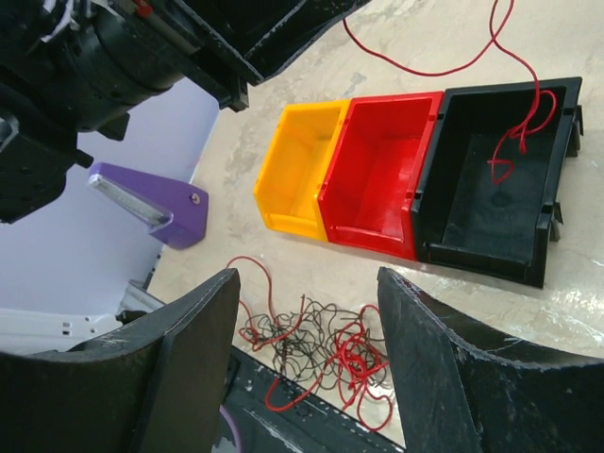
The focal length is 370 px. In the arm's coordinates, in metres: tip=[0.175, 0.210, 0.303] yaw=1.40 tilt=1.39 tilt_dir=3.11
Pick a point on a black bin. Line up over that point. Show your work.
Black bin: pixel (478, 226)
Spot straight below the gripper: (490, 358)
Gap right in the picture ≈ 0.017 m (measured in the arm's xy plane; from this camera angle, the point appears left of the landing spot)
Gap up in the picture ≈ 0.135 m
Picture right, in the arm's axes = (cos(yaw), sin(yaw)) = (cos(1.40), sin(1.40)) = (0.170, 0.985)
Picture up, in the arm's axes = (-sin(yaw), cos(yaw)) = (-0.985, 0.170)
Move = gap right × picture right + gap up × picture up = 0.017 × (0.170, 0.985) + 0.135 × (-0.985, 0.170) = (-0.130, 0.040) m
Target = tip + move = (0.175, 0.210) + (-0.130, 0.040) = (0.045, 0.250) m
Distance to move = √((-0.130)² + 0.040²) = 0.136 m
Lined up before moving (within 0.02 m)? 0.136 ≥ 0.02, so no
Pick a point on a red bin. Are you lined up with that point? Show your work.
Red bin: pixel (365, 195)
Spot straight below the gripper: (490, 358)
Gap right in the picture ≈ -0.112 m
Gap up in the picture ≈ 0.219 m
Picture right, in the arm's axes = (cos(yaw), sin(yaw)) = (cos(1.40), sin(1.40)) = (0.170, 0.985)
Picture up, in the arm's axes = (-sin(yaw), cos(yaw)) = (-0.985, 0.170)
Move = gap right × picture right + gap up × picture up = -0.112 × (0.170, 0.985) + 0.219 × (-0.985, 0.170) = (-0.235, -0.073) m
Target = tip + move = (0.175, 0.210) + (-0.235, -0.073) = (-0.060, 0.137) m
Distance to move = √((-0.235)² + (-0.073)²) = 0.246 m
Lined up (within 0.02 m)? 0.246 ≥ 0.02, so no
